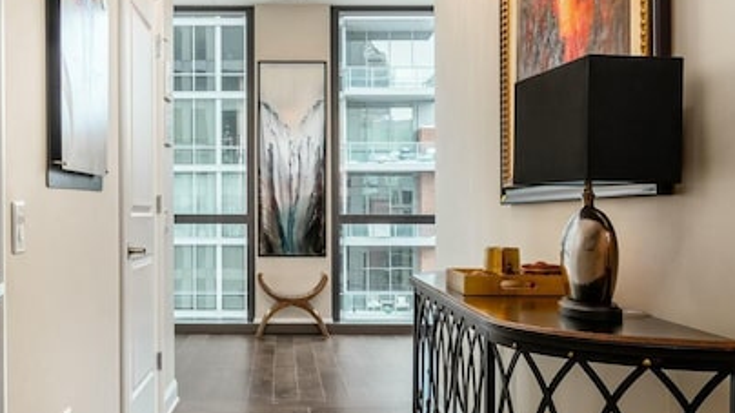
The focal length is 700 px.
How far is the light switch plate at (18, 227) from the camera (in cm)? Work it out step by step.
Opposite edges: (17, 200), (19, 254)
Physical size ≈ 12.7 cm
Size in pixels = √((19 − 17)² + (254 − 200)²) = 54 px
Distance from the camera = focal length × physical size / size in pixels = 700 × 12.7 / 54 = 164.6 cm
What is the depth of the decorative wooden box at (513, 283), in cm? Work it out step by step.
Opposite edges: (445, 282), (565, 283)
Physical size ≈ 33.2 cm
Size in pixels = √((565 − 445)² + (283 − 282)²) = 120 px
Distance from the camera = focal length × physical size / size in pixels = 700 × 33.2 / 120 = 193.7 cm
